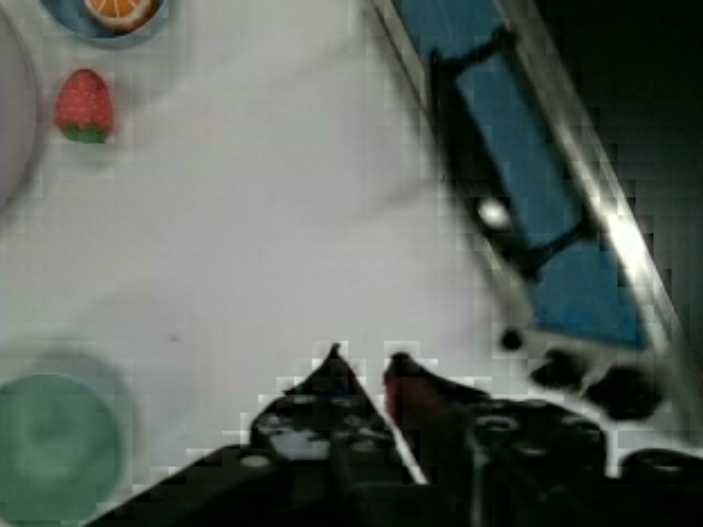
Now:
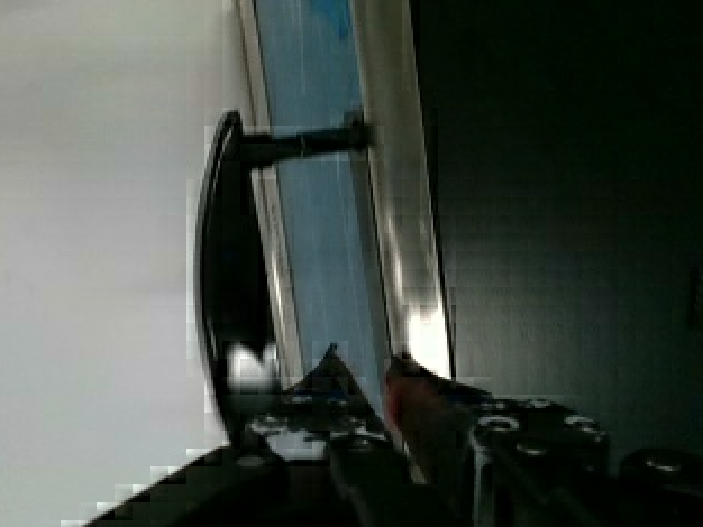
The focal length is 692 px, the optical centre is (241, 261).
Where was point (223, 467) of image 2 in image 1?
on the gripper
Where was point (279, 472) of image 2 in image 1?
on the gripper
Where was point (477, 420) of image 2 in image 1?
on the gripper
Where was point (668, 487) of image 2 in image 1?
on the gripper
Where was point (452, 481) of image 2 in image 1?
on the gripper
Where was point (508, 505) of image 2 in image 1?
on the gripper
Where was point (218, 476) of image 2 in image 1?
on the gripper
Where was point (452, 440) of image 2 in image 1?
on the gripper
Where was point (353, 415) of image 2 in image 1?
on the gripper
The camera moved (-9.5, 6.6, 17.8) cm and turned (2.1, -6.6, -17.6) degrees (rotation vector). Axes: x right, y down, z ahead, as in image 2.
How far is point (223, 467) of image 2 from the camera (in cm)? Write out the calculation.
In image 1: it moves with the camera, so can't triangulate
Depth by eye: about 10.4 cm
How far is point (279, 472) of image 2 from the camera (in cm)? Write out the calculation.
In image 1: it moves with the camera, so can't triangulate
Depth by eye: about 10.9 cm
